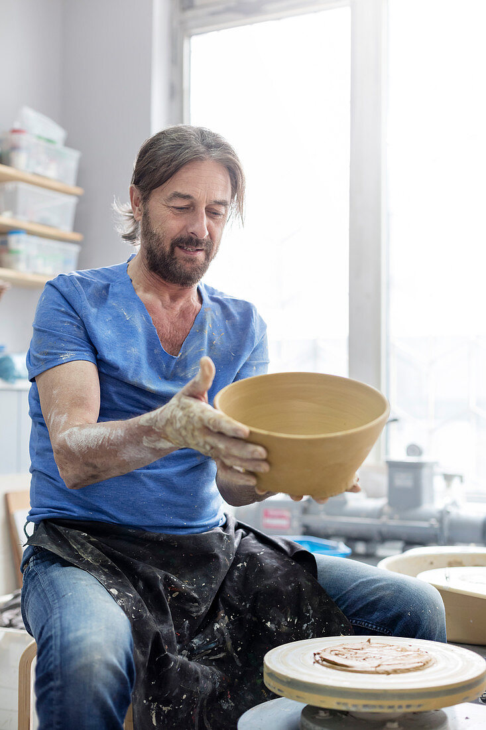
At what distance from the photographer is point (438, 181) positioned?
8.95 feet

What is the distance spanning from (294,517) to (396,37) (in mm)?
1957

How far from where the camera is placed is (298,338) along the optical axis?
3000 millimetres

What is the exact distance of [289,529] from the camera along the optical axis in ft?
8.48

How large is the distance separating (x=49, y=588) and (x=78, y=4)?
2983mm

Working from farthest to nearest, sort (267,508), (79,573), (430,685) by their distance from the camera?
(267,508), (79,573), (430,685)

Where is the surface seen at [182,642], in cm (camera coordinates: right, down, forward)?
(-10, 46, 116)

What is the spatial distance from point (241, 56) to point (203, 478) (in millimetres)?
2429

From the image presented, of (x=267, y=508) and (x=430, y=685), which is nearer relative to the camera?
(x=430, y=685)

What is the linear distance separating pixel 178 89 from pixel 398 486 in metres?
2.04

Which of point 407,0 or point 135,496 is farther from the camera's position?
point 407,0

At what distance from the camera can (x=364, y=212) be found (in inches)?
111

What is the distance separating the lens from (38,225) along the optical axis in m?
2.90

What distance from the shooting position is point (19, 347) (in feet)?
10.1

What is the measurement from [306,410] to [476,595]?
0.63 m

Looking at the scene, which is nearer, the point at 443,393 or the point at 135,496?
the point at 135,496

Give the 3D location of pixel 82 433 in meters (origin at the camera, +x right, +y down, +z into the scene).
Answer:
(-0.25, 0.11, 1.08)

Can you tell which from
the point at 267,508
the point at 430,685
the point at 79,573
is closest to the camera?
the point at 430,685

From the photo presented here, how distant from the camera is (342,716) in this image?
3.18 feet

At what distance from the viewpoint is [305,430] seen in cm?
119

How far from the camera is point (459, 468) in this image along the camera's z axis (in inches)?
106

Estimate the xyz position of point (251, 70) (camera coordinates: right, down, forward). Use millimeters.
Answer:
(39, -1324, 3119)

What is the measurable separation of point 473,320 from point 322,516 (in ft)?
3.10
